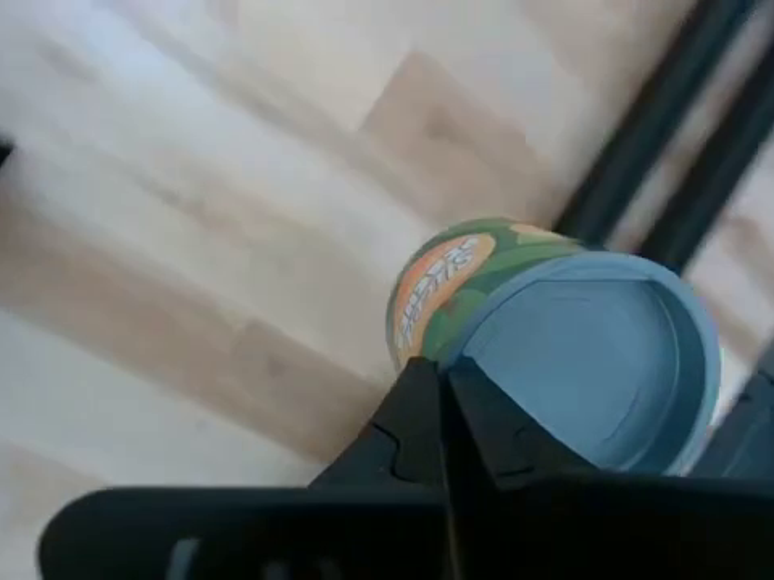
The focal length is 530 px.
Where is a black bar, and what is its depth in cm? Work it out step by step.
Pixel: (613, 168)
Endpoints: (634, 102), (676, 129)
Apparent size = sqrt((676 - 634)^2 + (129 - 102)^2) = 50 px
Actual size: about 2.5 cm
Depth = focal length * actual size / apparent size = 530 * 2.5 / 50 = 26.5 cm
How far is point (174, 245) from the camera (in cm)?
20.1
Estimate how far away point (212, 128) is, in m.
0.204
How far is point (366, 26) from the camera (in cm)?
21.7
